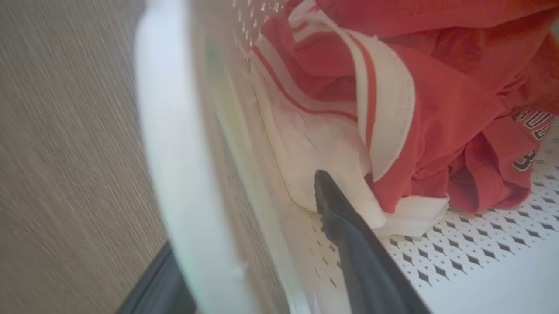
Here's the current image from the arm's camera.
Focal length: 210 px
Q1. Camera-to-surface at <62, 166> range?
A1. 20.9 cm

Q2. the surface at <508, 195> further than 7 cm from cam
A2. yes

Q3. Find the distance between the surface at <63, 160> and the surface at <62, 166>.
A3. 0.8 cm

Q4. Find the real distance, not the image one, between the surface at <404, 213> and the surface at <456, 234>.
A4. 4.3 cm

